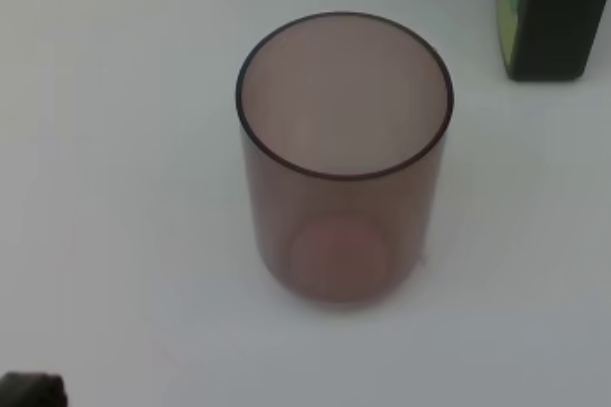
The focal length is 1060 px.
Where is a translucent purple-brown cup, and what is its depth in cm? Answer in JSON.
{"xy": [344, 155], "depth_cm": 41.3}
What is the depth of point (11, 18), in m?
0.523
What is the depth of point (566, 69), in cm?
50.1
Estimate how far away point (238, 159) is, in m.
0.474
